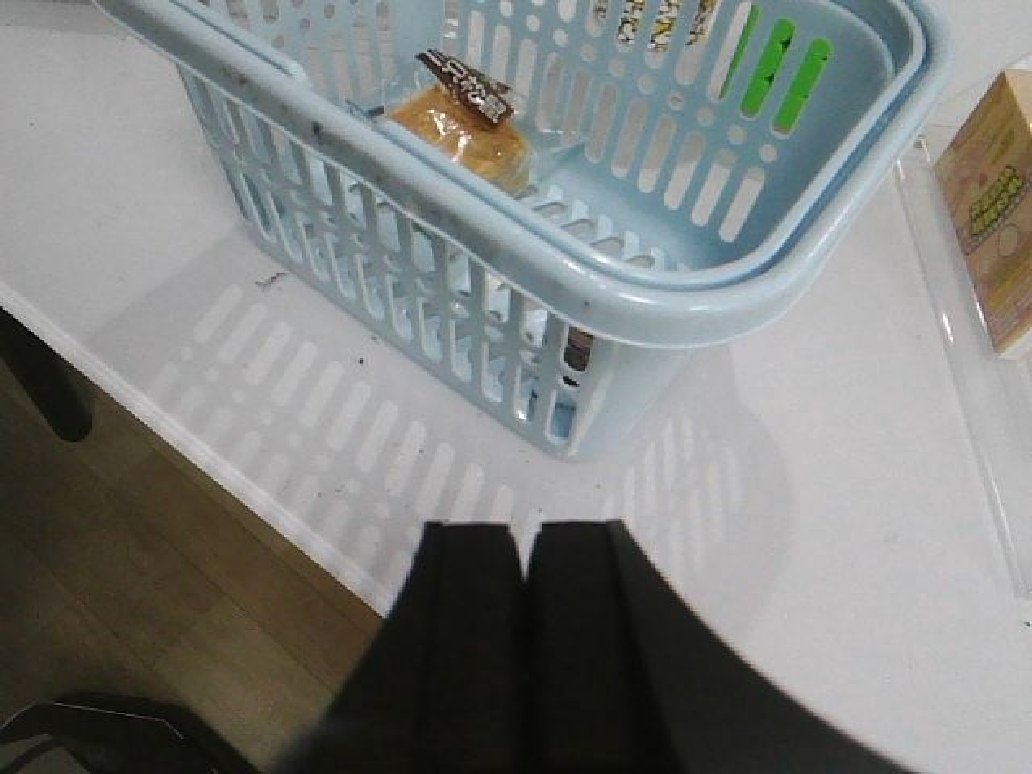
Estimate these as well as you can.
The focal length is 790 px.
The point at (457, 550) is two hundred sixty-three millimetres above the table.
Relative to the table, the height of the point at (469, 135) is fifty-six millimetres.
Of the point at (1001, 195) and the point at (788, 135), the point at (788, 135) is higher.
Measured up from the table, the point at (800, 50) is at one hundred forty-seven millimetres.
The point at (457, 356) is forty-two millimetres above the table.
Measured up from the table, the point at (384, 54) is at fifty-three millimetres.
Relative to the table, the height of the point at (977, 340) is zero millimetres.
